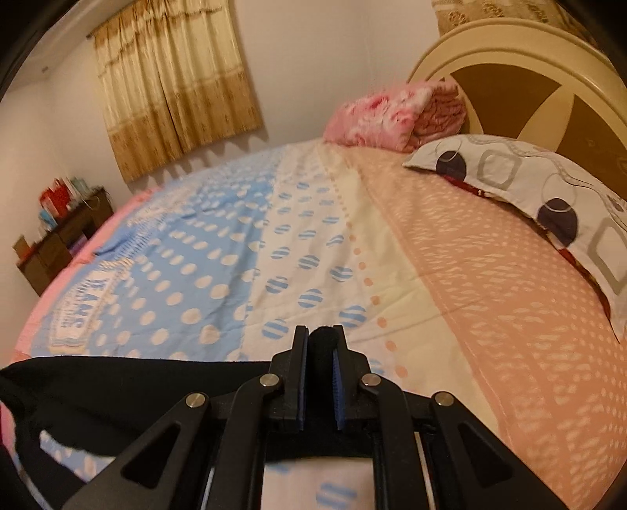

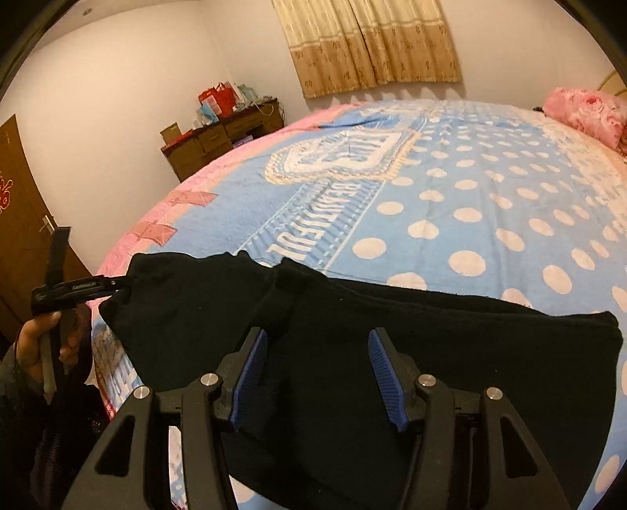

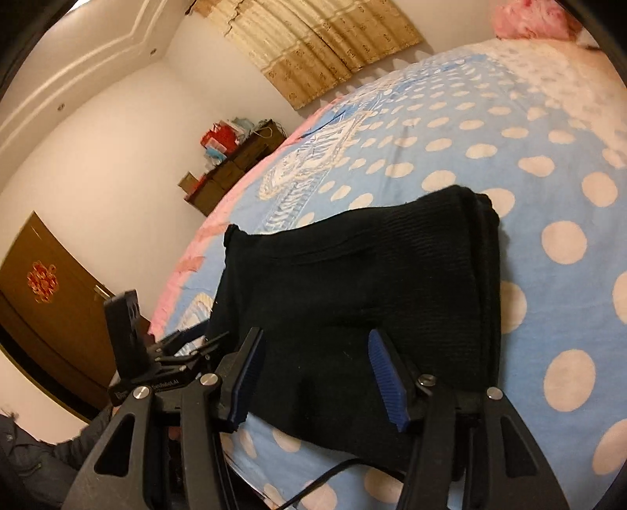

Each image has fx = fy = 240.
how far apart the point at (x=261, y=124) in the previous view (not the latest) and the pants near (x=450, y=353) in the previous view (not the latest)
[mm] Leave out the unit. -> 2499
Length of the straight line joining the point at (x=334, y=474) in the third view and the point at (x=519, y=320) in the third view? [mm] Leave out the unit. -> 138
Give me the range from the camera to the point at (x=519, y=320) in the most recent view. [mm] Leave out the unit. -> 81
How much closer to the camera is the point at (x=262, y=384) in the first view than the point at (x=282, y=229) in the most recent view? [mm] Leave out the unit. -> 263
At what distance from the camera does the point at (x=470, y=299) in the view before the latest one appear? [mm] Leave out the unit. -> 124
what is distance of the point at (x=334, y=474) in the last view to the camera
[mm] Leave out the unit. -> 111
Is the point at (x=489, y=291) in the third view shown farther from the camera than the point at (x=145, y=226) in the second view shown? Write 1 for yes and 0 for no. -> 0
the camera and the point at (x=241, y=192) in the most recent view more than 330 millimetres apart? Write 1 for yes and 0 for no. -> 1
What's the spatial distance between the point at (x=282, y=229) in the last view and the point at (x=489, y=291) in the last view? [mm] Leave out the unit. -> 286
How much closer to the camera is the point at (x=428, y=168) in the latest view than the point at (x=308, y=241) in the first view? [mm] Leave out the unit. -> 187
